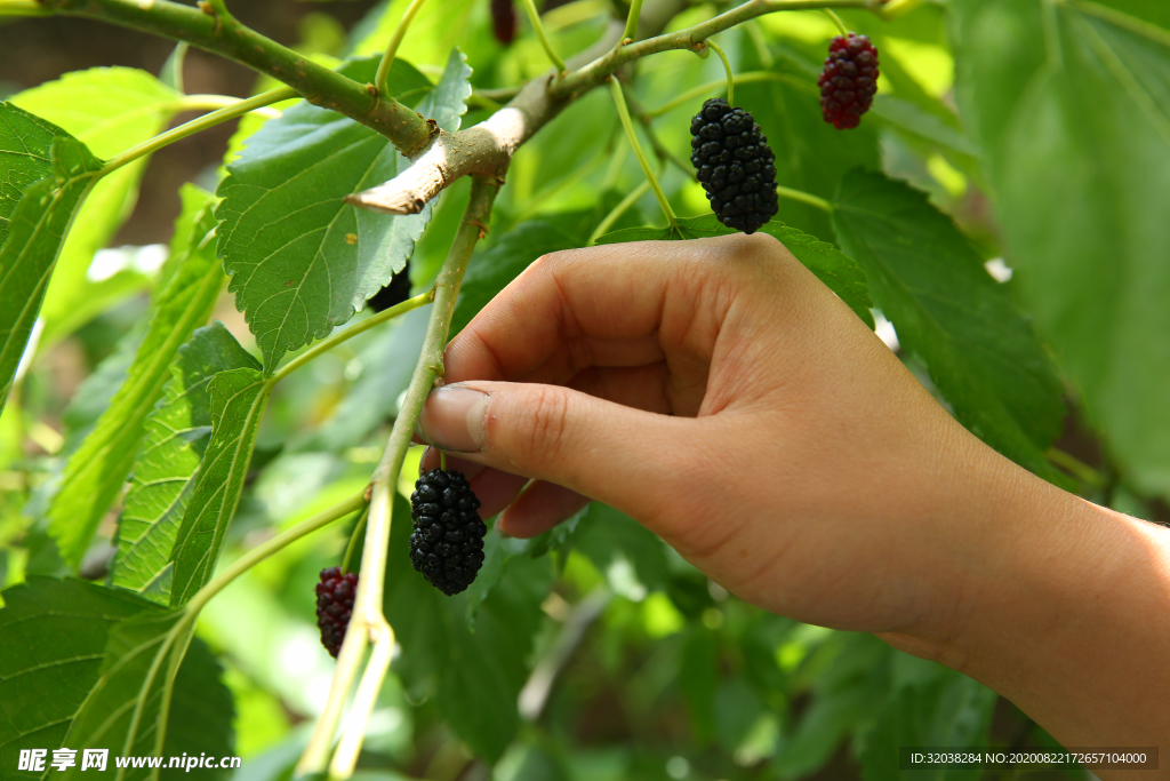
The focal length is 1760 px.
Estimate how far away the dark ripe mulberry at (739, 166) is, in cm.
32.5
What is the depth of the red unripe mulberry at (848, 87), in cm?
36.4
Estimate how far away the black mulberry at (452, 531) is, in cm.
32.4
